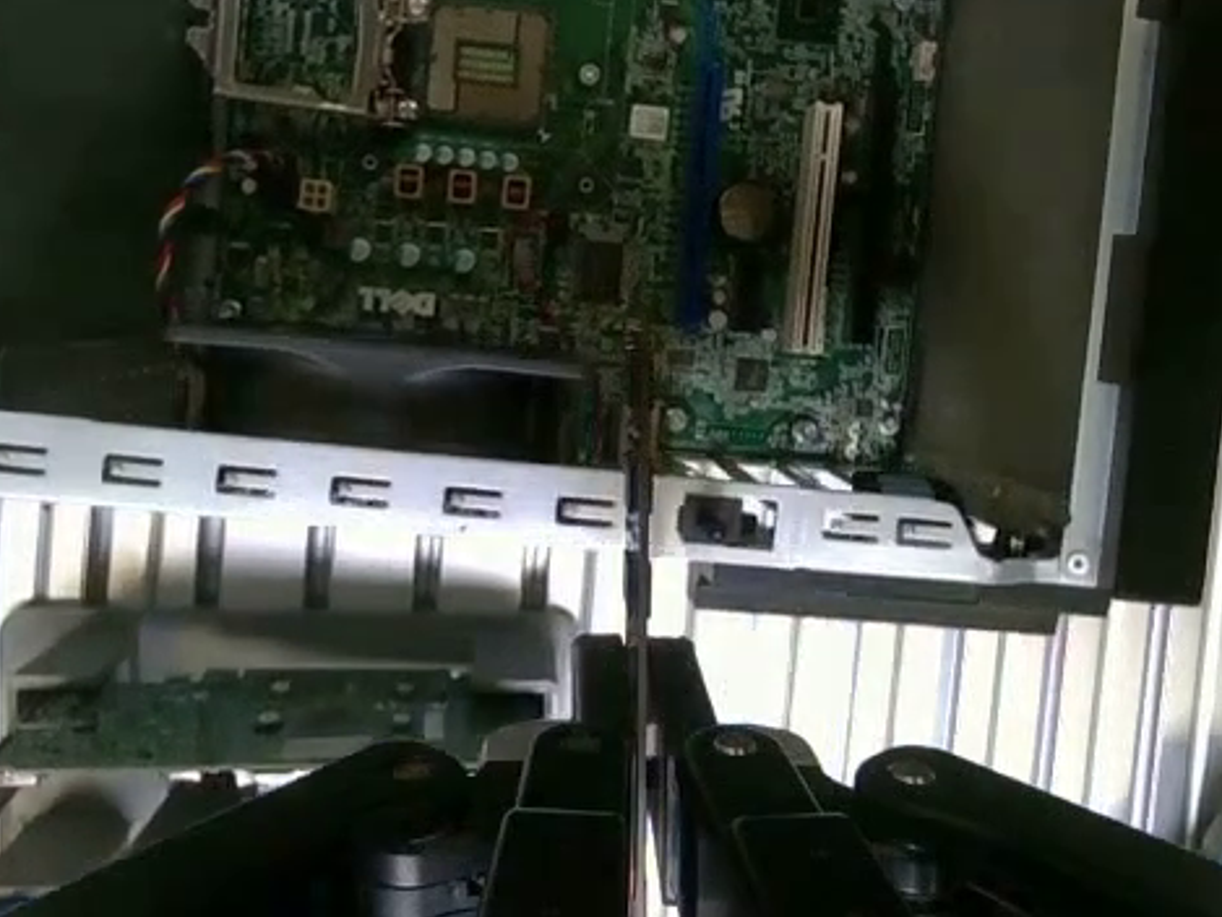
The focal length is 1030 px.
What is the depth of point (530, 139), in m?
0.36
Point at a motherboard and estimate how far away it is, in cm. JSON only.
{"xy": [579, 6], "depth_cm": 35.7}
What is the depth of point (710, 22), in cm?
35.9
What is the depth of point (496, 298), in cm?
36.0
